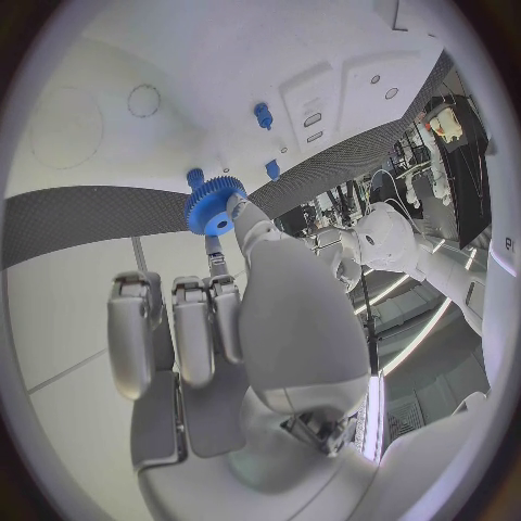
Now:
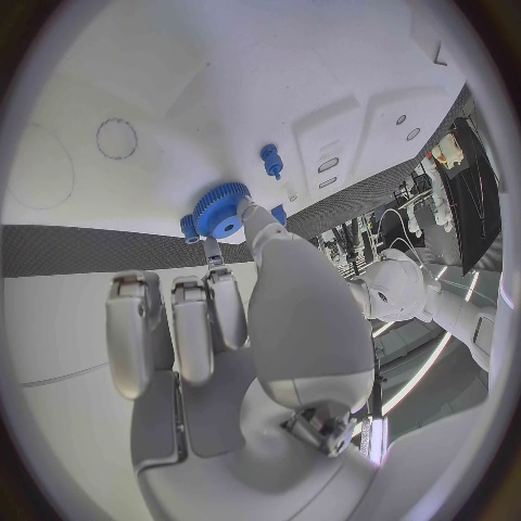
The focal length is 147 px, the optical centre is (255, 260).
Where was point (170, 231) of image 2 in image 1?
[177, 187]
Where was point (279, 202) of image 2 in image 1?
[272, 157]
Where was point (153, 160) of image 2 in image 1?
[169, 117]
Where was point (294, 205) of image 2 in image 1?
[286, 159]
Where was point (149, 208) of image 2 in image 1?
[160, 163]
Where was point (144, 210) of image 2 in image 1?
[157, 164]
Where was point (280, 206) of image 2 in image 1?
[274, 161]
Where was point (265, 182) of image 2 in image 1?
[258, 137]
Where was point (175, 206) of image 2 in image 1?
[183, 160]
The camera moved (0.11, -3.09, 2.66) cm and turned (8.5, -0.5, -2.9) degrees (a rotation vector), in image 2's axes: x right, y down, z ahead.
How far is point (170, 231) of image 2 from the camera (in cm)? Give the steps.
Match in image 1: (177, 187)
Lens distortion: too large to triangulate
Estimated depth ≈ 16.3 cm
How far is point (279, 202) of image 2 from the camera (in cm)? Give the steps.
Match in image 1: (272, 157)
Lens distortion: too large to triangulate
Estimated depth ≈ 19.7 cm
